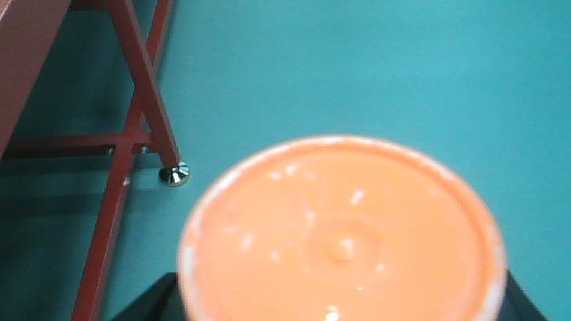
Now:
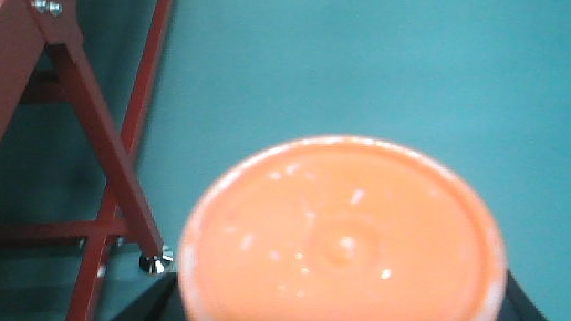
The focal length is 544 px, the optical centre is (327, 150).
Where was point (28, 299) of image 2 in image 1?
[62, 204]
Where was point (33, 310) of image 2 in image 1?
[67, 212]
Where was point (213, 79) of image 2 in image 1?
[220, 30]
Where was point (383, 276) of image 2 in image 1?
moved
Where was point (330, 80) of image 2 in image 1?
[326, 30]
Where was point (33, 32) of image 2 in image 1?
out of view
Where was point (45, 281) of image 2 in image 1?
[77, 191]
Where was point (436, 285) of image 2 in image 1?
moved
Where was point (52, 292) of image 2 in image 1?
[83, 199]
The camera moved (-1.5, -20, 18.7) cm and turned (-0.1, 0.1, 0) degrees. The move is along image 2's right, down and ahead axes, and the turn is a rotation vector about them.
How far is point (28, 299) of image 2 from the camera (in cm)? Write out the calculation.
Match in image 1: (62, 204)
Lens distortion: small
Without the rotation = (62, 204) rotated by (0.1, -0.1, 0) degrees = (61, 203)
Shift in y = 203 - 299 = -96 px
Pixels from centre = 203 - 150 = 53 px
Depth = (focal length · move down - pixels from centre · move ahead) / shift = (544 · (-20) - 53 · 18.7) / (-96) = (-10880 - 991.1) / (-96) = -11871.1 / (-96) = 123.7 cm
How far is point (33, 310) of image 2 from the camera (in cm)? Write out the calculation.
Match in image 1: (67, 212)
Lens distortion: small
Without the rotation = (67, 212) rotated by (0.1, -0.1, 0) degrees = (66, 211)
Shift in y = 211 - 310 = -99 px
Pixels from centre = 211 - 150 = 61 px
Depth = (focal length · move down - pixels from centre · move ahead) / shift = (544 · (-20) - 61 · 18.7) / (-99) = (-10880 - 1140.7) / (-99) = -12020.7 / (-99) = 121.4 cm
